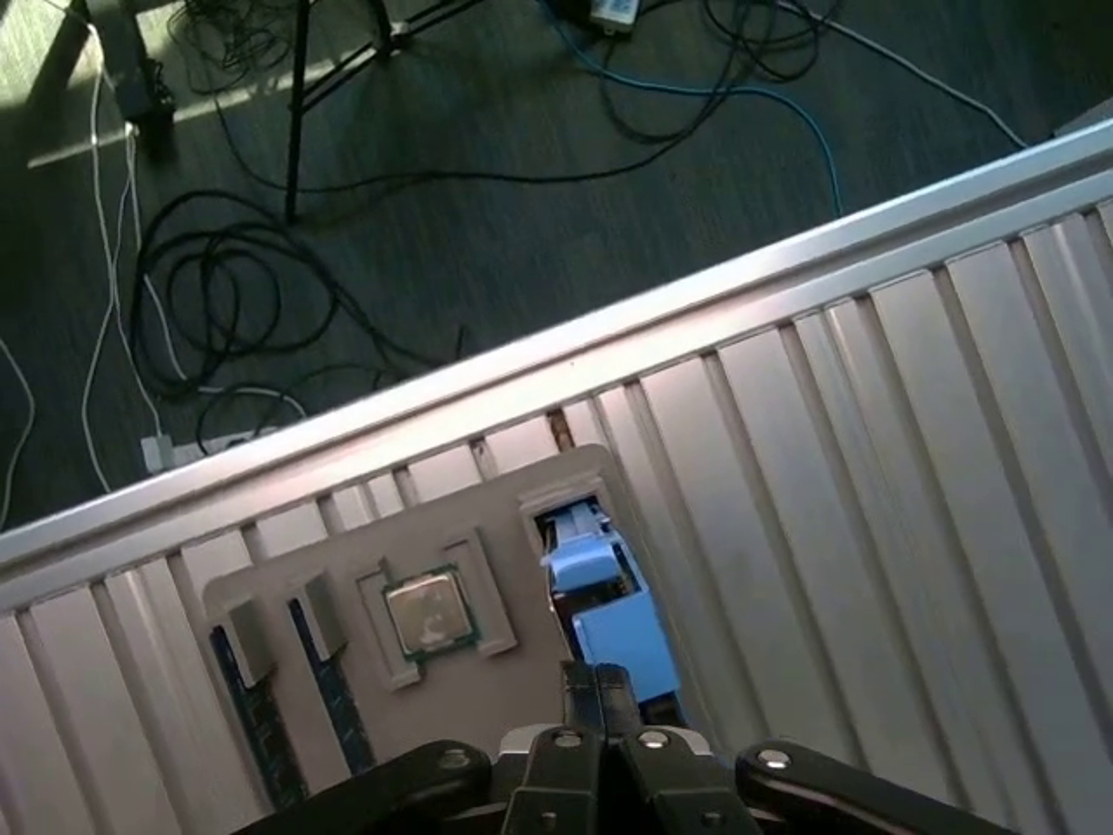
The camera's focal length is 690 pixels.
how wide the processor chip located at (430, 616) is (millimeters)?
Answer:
34 millimeters
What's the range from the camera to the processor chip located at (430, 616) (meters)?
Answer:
0.31 meters
